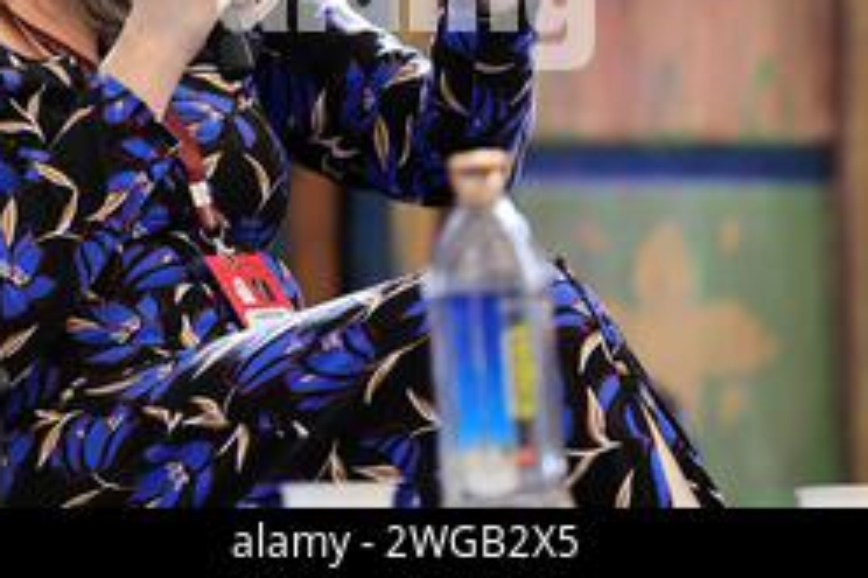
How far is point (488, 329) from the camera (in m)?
3.42
